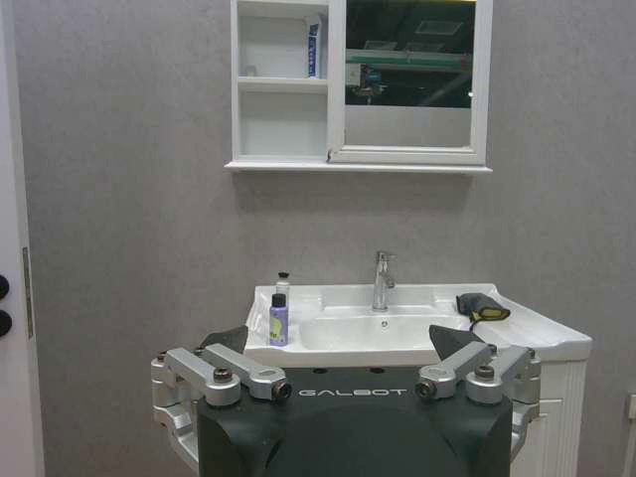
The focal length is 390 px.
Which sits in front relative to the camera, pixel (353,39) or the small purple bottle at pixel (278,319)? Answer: The small purple bottle at pixel (278,319)
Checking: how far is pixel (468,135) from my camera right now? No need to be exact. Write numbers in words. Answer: One hundred nineteen centimetres
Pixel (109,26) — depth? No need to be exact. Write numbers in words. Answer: One hundred fifteen centimetres
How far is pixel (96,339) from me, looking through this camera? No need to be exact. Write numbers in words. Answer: One hundred twenty-six centimetres
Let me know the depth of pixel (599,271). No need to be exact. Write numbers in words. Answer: One hundred thirty-eight centimetres
